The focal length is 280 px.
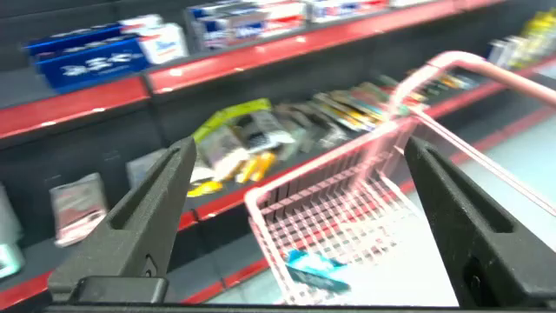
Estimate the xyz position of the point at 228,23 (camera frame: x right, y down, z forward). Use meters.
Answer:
(-0.094, -0.277, 0.583)

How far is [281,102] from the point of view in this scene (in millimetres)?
1138

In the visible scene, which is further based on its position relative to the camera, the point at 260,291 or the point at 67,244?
the point at 260,291

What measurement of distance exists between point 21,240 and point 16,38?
52.6 centimetres

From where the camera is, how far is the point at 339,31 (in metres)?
0.69

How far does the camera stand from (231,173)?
894mm

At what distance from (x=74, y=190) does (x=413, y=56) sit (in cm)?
149.3

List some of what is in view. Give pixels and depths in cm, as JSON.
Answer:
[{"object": "blurred teal packet", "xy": [317, 267], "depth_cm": 53.6}]

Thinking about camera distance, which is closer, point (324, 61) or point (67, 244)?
point (67, 244)

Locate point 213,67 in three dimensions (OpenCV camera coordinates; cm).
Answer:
(-12.5, -18.8, 58.6)

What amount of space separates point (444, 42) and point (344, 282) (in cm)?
139.0

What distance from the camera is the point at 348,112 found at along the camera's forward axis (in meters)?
1.06

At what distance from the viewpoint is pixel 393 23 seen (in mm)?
768

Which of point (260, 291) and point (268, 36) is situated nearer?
point (268, 36)

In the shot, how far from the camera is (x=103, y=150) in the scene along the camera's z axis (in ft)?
2.97

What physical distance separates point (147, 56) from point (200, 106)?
0.43m

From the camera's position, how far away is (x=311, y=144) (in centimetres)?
96.5

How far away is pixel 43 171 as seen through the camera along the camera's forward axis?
0.85 meters
